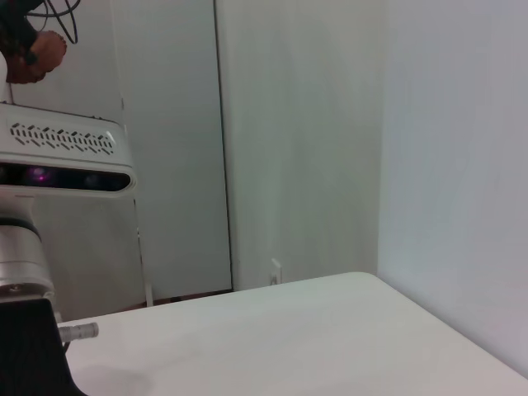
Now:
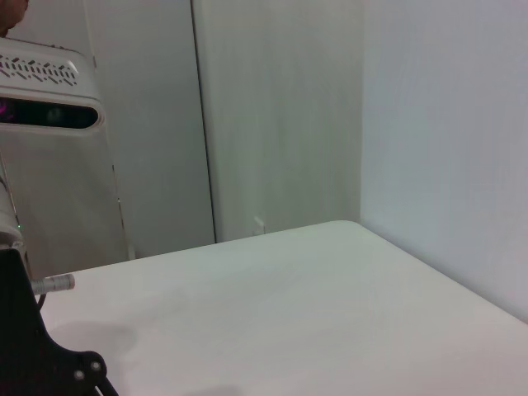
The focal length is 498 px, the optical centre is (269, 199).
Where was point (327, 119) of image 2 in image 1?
[346, 167]
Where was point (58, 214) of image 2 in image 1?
[80, 248]
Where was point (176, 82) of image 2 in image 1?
[200, 123]
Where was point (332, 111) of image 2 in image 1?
[350, 160]
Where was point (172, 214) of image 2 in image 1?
[189, 251]
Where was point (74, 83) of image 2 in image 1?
[111, 152]
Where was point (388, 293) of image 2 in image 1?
[402, 351]
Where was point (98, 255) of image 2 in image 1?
[116, 290]
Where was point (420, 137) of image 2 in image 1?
[435, 196]
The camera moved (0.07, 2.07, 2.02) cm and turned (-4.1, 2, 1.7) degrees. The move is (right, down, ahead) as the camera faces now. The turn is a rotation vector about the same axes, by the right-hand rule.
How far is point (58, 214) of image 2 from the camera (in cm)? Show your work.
Same point in image 1: (80, 248)
Lens distortion: small
With the camera's turn undone = (80, 248) rotated by (4.1, -2, -1.7) degrees = (62, 219)
Parallax in y = 219 - 214 = 5 px, too small to triangulate
Estimated depth: about 203.6 cm
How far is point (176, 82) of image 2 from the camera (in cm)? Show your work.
Same point in image 1: (200, 123)
Lens distortion: small
With the camera's turn undone = (200, 123) rotated by (4.1, -2, -1.7) degrees = (178, 88)
Parallax in y = 88 - 82 = 6 px, too small to triangulate
Estimated depth: about 204.8 cm
